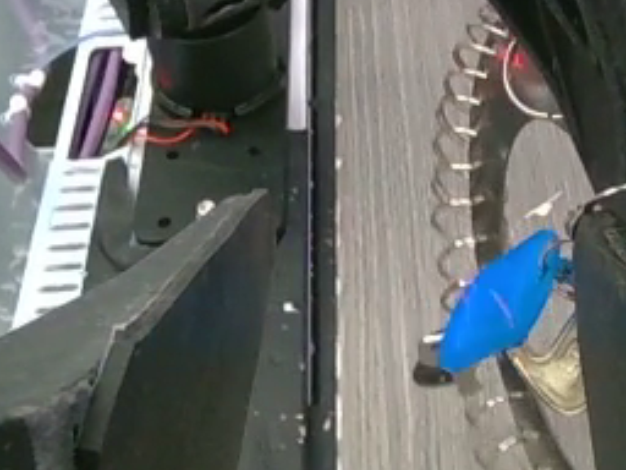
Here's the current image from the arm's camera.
what depth is the spot at (42, 233) at
Answer in inches. 18.5 inches
depth from camera for the spot at (314, 228)
Answer in inches. 18.1 inches
I'd like to know the distance between the spot at (563, 265) and the spot at (343, 314). Answer in inches. 11.0 inches
Tell me the distance from the camera to the spot at (563, 265). Answer in inches. 6.2 inches
What's farther from the viewpoint: the spot at (612, 302) or the spot at (304, 175)? the spot at (304, 175)
How far away does the spot at (407, 248) sit from the point where this was shot, in inches? 17.6 inches
